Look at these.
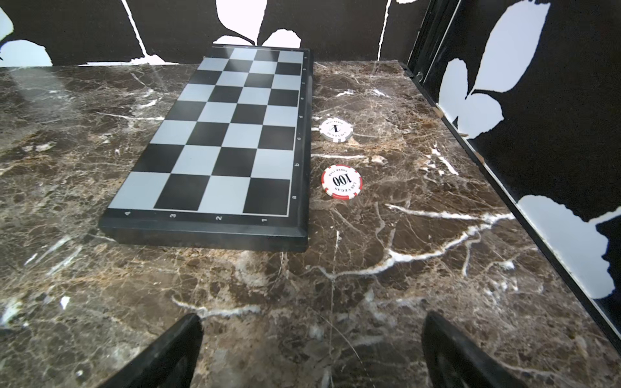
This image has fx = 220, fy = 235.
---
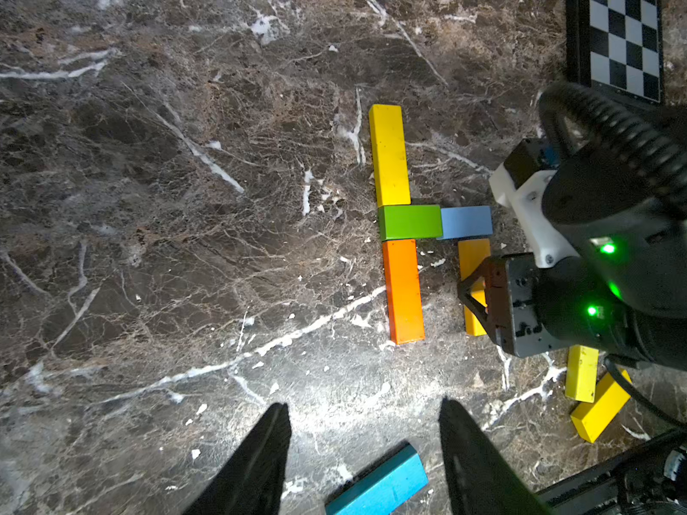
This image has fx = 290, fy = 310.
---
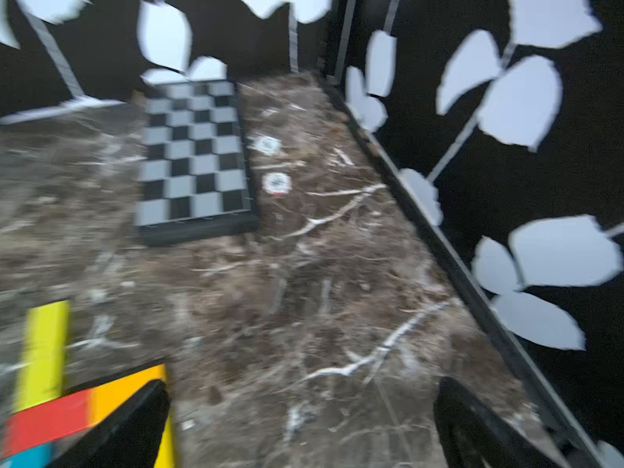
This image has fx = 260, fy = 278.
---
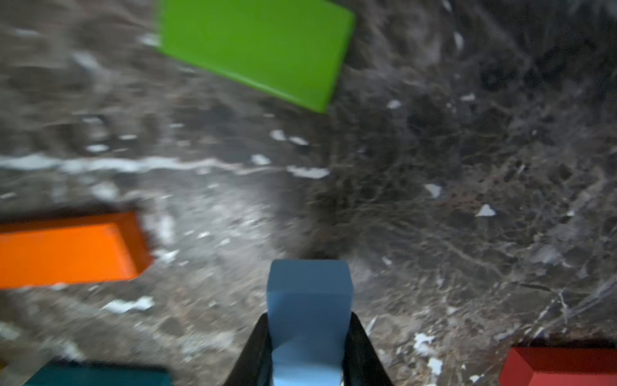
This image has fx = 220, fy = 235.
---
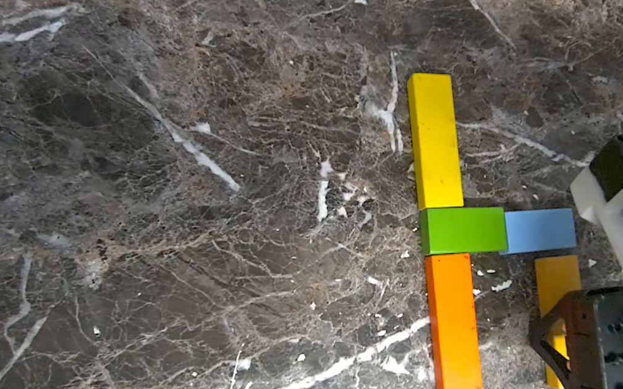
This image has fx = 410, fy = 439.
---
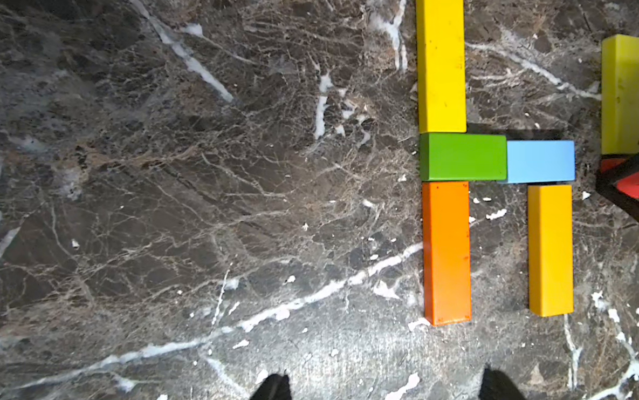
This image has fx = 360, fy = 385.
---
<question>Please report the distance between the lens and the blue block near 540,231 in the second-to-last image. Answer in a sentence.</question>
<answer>Its depth is about 27.7 centimetres.</answer>
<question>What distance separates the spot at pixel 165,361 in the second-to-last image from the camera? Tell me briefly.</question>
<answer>Maybe 25.2 centimetres.</answer>
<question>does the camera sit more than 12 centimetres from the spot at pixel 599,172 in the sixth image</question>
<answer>Yes.</answer>
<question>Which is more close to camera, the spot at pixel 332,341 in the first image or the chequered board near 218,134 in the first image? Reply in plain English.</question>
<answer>Going with the spot at pixel 332,341 in the first image.</answer>
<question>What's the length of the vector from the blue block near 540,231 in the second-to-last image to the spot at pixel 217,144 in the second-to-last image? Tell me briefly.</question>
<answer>Roughly 23.0 centimetres in a straight line.</answer>
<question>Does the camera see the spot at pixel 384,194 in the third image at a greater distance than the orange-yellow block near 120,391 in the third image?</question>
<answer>Yes.</answer>
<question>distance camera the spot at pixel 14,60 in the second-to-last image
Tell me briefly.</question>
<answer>Looks like 28.1 centimetres.</answer>
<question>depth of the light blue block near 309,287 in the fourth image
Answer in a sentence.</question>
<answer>It's 7.3 centimetres away.</answer>
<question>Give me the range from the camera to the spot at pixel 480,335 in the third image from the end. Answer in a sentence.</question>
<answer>It's roughly 12.5 centimetres from the lens.</answer>
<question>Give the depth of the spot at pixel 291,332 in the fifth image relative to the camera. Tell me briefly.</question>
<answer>Depth: 26.1 centimetres.</answer>
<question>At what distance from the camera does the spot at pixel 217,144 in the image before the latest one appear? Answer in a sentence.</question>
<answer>Its depth is about 28.2 centimetres.</answer>
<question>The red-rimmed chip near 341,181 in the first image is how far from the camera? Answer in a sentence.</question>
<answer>It's 21.1 centimetres away.</answer>
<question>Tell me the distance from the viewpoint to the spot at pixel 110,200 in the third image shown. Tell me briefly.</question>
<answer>About 33.4 centimetres.</answer>
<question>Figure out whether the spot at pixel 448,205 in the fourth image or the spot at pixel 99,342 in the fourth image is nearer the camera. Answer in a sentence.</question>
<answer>The spot at pixel 448,205 in the fourth image is the nearer one.</answer>
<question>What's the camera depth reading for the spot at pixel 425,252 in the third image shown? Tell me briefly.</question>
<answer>Estimated at 35.3 centimetres.</answer>
